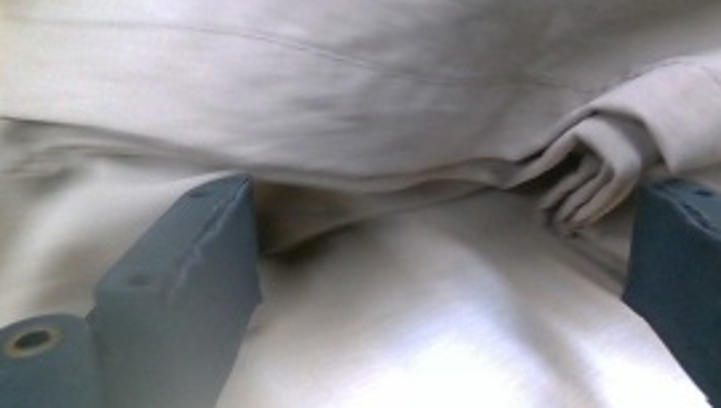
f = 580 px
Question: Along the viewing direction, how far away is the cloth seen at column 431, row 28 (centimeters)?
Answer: around 9.9 centimeters

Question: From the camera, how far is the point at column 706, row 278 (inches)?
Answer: around 3.2 inches

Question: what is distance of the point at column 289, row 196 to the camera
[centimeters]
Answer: around 13.5 centimeters

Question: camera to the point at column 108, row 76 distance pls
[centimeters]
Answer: around 10.4 centimeters

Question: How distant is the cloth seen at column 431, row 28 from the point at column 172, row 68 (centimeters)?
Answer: around 4.6 centimeters

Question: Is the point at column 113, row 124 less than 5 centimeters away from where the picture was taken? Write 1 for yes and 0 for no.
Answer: 0

